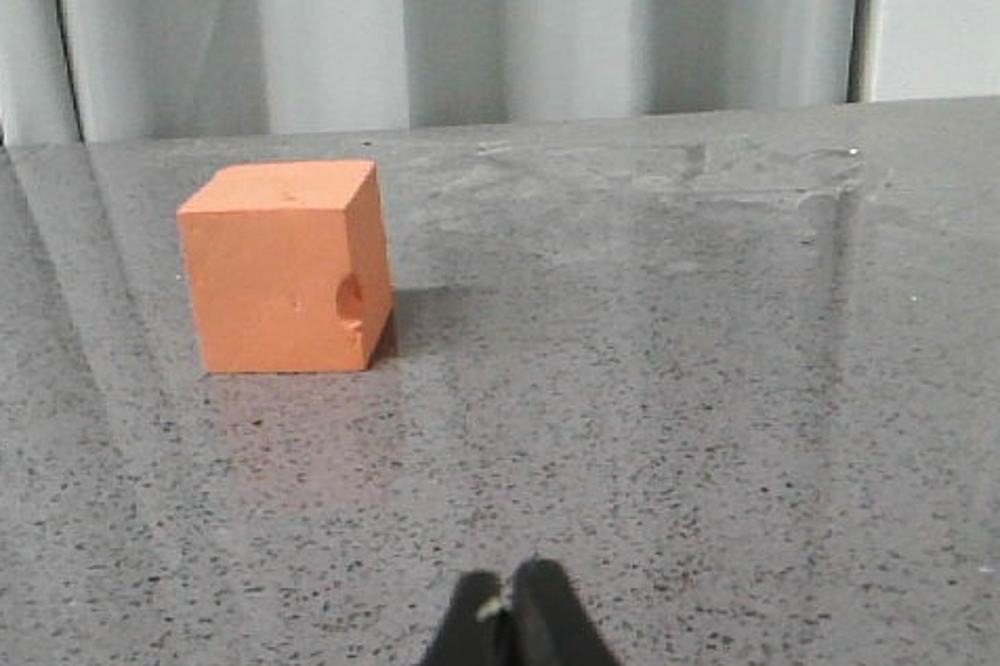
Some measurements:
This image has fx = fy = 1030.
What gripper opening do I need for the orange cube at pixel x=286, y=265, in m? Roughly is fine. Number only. 0.08
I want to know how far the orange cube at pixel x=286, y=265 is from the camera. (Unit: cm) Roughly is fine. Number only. 36
